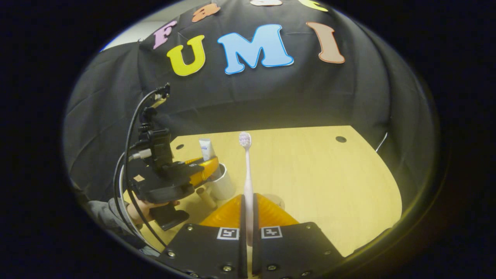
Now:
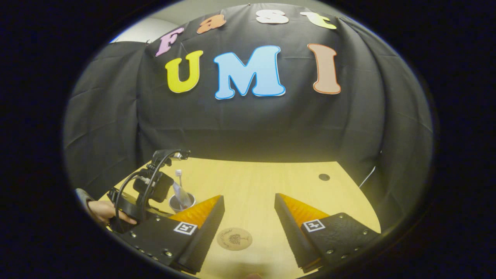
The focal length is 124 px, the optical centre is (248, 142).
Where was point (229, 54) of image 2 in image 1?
[231, 34]
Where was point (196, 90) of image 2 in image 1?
[204, 70]
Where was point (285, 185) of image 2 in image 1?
[305, 147]
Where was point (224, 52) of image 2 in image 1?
[226, 33]
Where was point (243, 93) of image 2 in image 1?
[253, 65]
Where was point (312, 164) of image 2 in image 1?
[328, 128]
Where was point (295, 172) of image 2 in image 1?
[313, 136]
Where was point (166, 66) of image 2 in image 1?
[167, 54]
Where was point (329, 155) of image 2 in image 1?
[343, 119]
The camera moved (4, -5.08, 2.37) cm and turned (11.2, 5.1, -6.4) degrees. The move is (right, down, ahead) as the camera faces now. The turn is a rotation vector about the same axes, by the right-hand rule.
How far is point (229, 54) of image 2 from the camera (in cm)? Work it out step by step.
In image 1: (231, 34)
Lens distortion: too large to triangulate
Depth ~ 49.4 cm
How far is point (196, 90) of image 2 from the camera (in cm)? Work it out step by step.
In image 1: (204, 70)
Lens distortion: too large to triangulate
Depth ~ 61.5 cm
